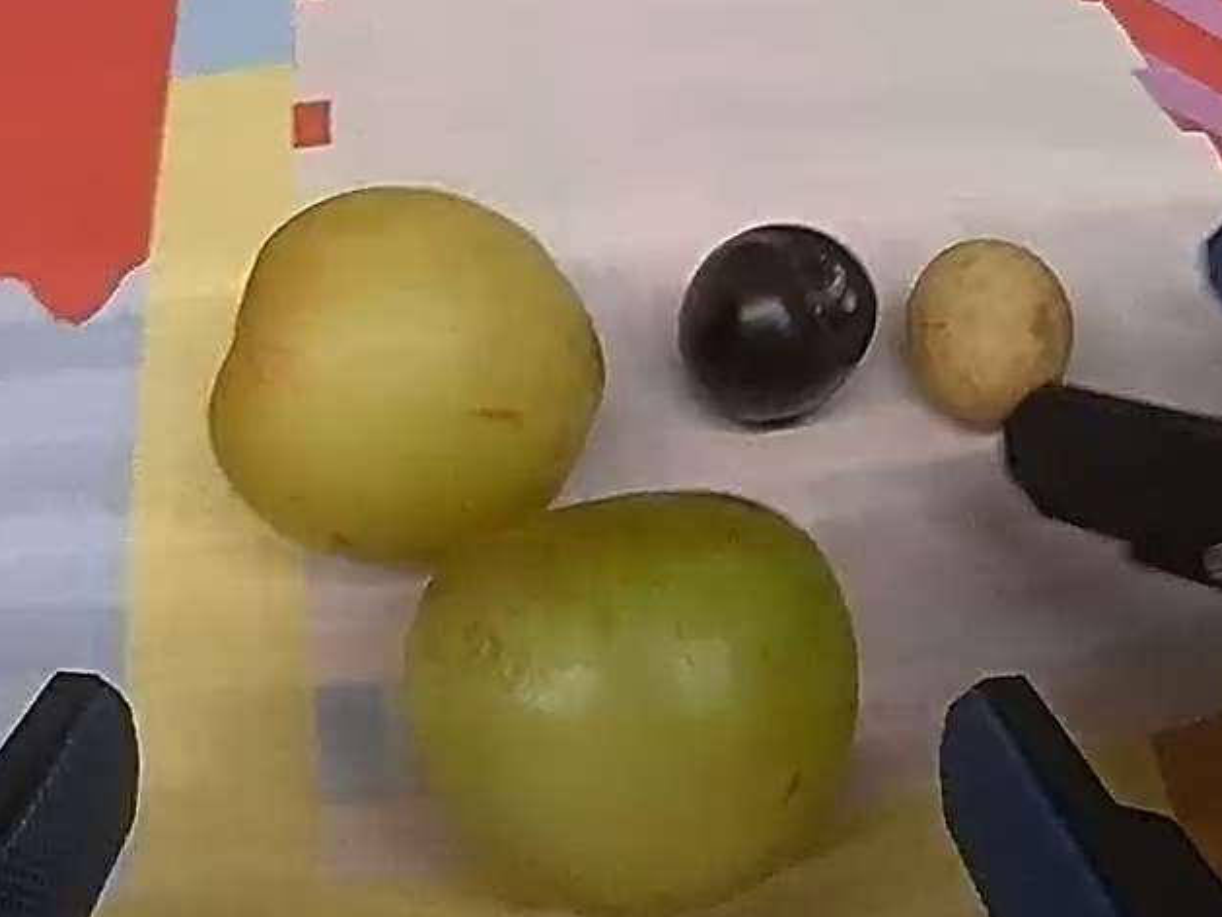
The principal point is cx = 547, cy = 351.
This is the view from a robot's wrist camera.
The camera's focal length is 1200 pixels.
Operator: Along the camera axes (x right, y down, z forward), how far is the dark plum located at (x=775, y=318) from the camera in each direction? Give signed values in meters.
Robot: 0.032, -0.007, 0.162
